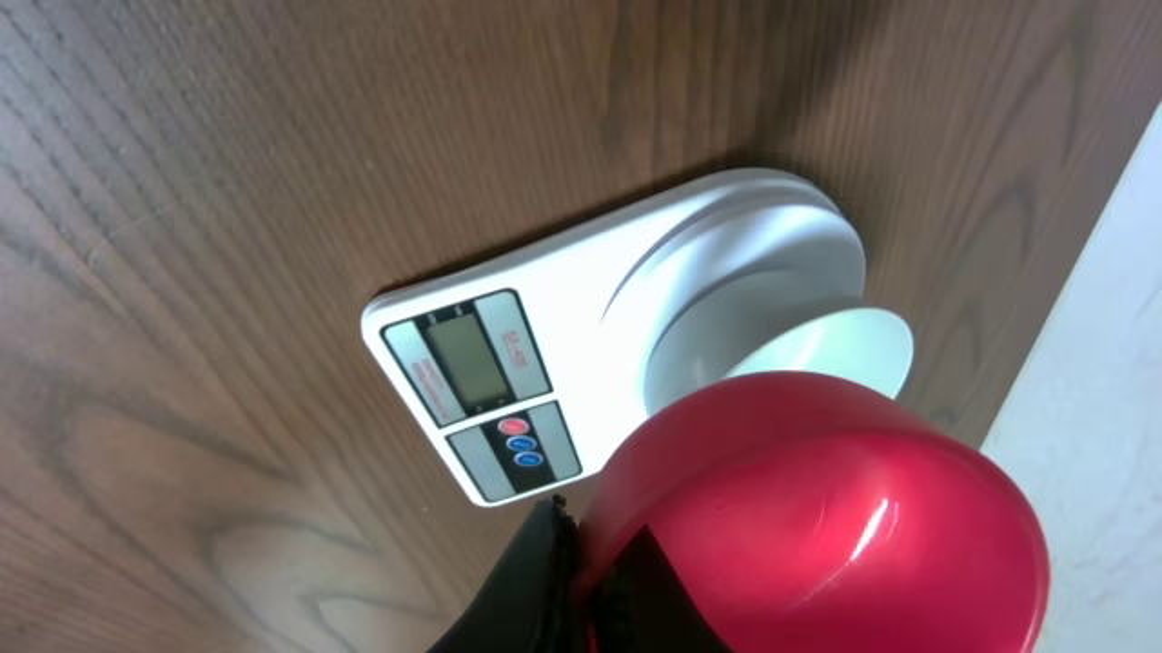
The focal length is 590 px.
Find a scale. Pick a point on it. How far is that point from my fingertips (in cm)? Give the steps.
Where the fingertips would meet: at (579, 536), depth: about 9.5 cm
Scale: at (538, 347), depth: about 25.2 cm
Ahead = object depth - fingertip depth = 25.2 - 9.5 = 15.7 cm
Right of the fingertips: about -1.9 cm
Down from the fingertips: about -2.5 cm
Distance = sqrt(ahead^2 + right^2 + down^2) = sqrt(15.7^2 + (-1.9)^2 + (-2.5)^2) = 16.0 cm
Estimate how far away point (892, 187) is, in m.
0.305
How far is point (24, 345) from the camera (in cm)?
19.2
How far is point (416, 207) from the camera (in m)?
0.214
